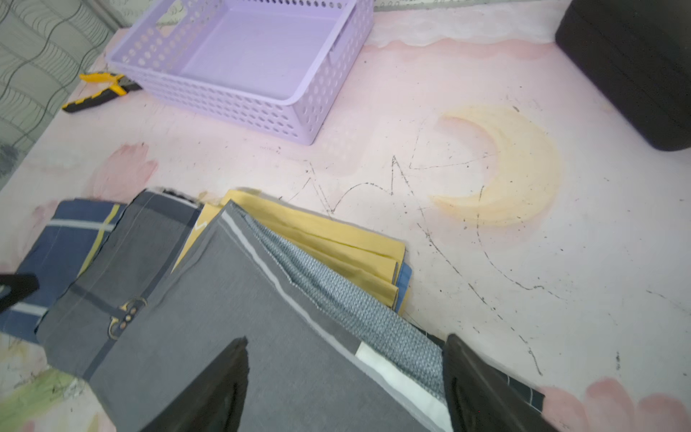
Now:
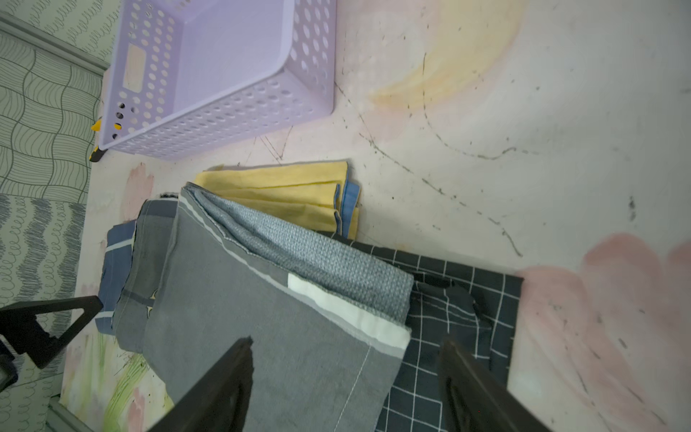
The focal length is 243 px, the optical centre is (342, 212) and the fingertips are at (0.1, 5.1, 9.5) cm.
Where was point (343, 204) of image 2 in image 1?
[398, 282]
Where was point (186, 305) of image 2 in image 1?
[190, 334]
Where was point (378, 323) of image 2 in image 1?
[446, 414]
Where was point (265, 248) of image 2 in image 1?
[331, 306]
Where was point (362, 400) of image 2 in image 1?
out of view
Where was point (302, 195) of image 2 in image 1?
[357, 259]
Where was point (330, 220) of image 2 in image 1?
[388, 294]
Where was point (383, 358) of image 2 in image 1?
out of view
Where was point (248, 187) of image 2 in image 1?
[295, 227]
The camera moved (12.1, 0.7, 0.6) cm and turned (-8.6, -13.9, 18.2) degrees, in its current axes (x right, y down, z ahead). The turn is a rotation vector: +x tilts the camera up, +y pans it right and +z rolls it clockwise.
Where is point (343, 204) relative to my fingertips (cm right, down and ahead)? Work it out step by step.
Same point in image 1: (398, 282)
Lens distortion: small
With the camera's turn undone = (398, 282) rotated by (8.6, 13.9, -18.2) degrees = (477, 217)
Parallax in x = 477 − 343 = 134 px
Pixels from centre = 477 − 342 = 135 px
Depth = (focal length × move right − pixels from centre × move ahead) / parallax = (243 × 12.1 − 135 × 0.6) / 134 = (2940.3 − 81) / 134 = 2859.3 / 134 = 21.3 cm
Right of the camera ≈ 0.2 cm
Down from the camera ≈ -0.6 cm
From the fingertips = (right, down, depth) − fingertips = (0.2, -0.6, 21.3) − (0.1, 5.1, 9.5) = (0.1, -5.7, 11.8) cm
Would the fingertips close on that exact spot? no
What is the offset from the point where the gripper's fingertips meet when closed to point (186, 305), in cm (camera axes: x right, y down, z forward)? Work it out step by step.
Same point in image 1: (190, 334)
Lens distortion: small
With the camera's turn undone = (190, 334) rotated by (8.6, 13.9, -18.2) degrees = (301, 309)
Parallax in x = 301 − 186 = 115 px
Pixels from centre = 301 − 342 = -41 px
Depth = (focal length × move right − pixels from centre × move ahead) / parallax = (243 × 12.1 − (-41) × 0.6) / 115 = (2940.3 − (-24.6)) / 115 = 2964.9 / 115 = 25.8 cm
Right of the camera ≈ -16.6 cm
Down from the camera ≈ 9.2 cm
From the fingertips = (right, down, depth) − fingertips = (-16.6, 9.2, 25.8) − (0.1, 5.1, 9.5) = (-16.7, 4.1, 16.3) cm
Would the fingertips close on that exact spot? no
